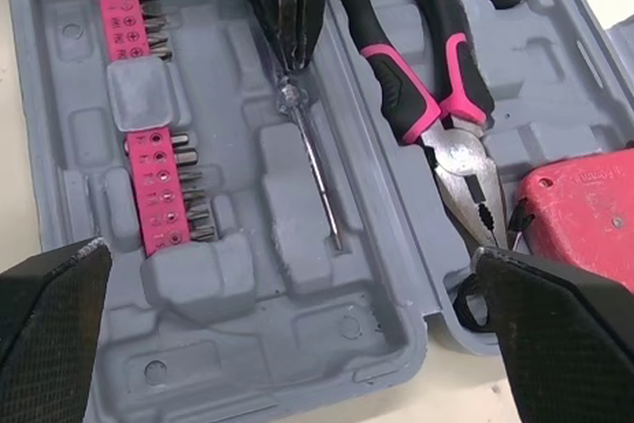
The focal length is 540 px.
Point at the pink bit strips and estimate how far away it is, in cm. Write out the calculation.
Location: (174, 182)
Endpoints: (135, 194), (181, 186)
Size in the image = sqrt((181 - 135)^2 + (194 - 186)^2) = 47 px
True size: about 1.6 cm
Depth = focal length * true size / size in the image = 540 * 1.6 / 47 = 18.4 cm
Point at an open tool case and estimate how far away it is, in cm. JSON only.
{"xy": [226, 367], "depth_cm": 17.8}
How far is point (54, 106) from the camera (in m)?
0.205
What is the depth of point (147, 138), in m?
0.197
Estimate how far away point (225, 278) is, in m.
0.182
